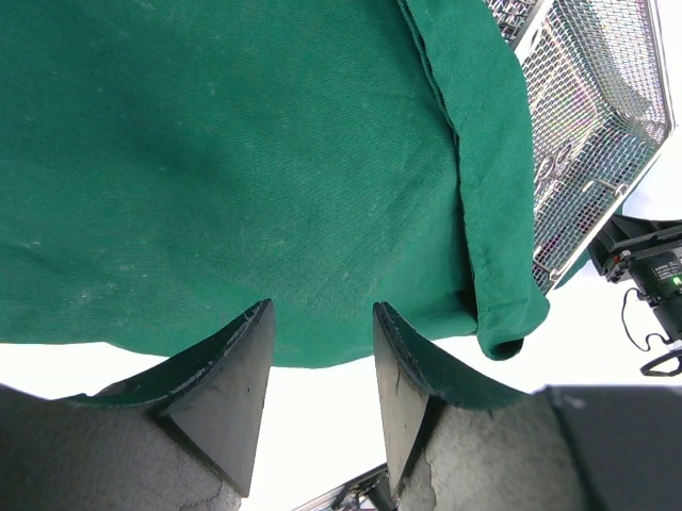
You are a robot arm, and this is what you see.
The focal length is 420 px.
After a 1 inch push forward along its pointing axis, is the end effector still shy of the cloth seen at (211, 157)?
yes

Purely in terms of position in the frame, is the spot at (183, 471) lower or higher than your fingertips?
lower

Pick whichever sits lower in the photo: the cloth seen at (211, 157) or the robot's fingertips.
the robot's fingertips

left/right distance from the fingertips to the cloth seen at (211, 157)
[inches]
1.9 inches left

